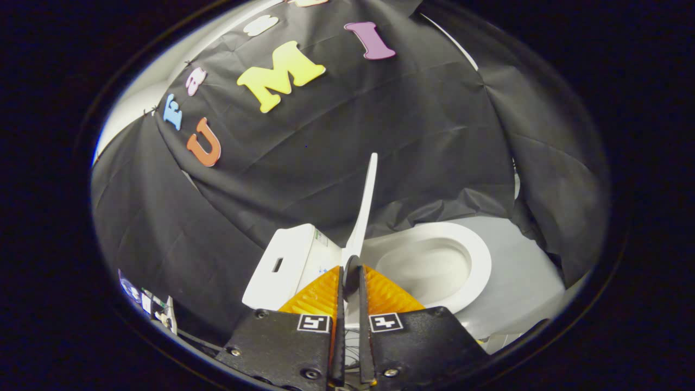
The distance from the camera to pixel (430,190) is 1035 millimeters.
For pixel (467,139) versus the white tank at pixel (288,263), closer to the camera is the white tank at pixel (288,263).
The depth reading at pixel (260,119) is 743 millimeters.
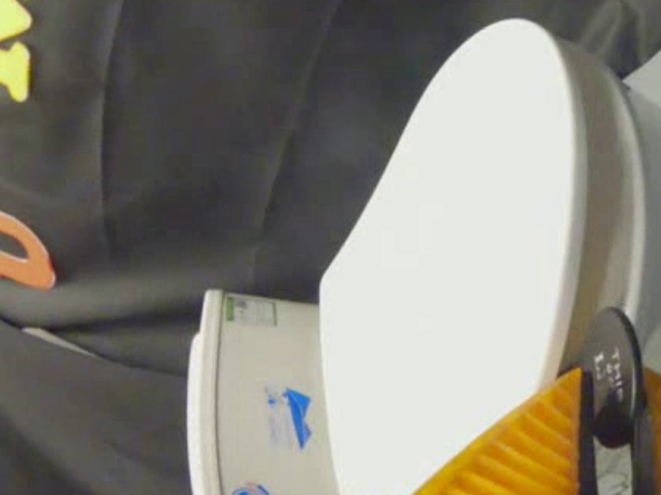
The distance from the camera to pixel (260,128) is 1014 millimeters.
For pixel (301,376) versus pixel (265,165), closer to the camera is pixel (301,376).
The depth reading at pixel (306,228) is 1239 millimeters.
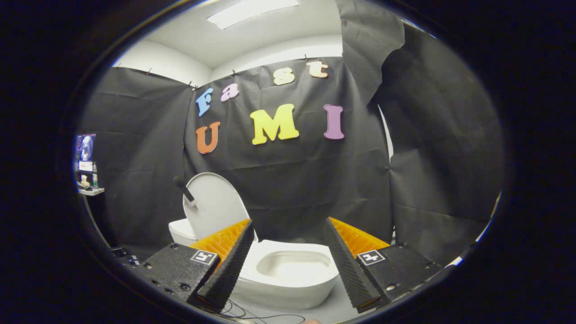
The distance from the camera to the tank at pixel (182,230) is 388 millimeters.
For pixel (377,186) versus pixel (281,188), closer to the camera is pixel (377,186).
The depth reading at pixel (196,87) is 1346 millimeters.
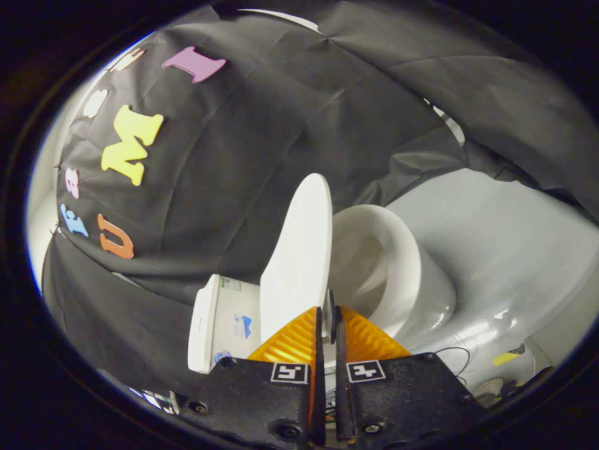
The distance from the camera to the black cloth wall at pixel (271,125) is 746 millimeters.
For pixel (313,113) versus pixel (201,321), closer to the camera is pixel (201,321).
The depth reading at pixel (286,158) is 859 millimeters.
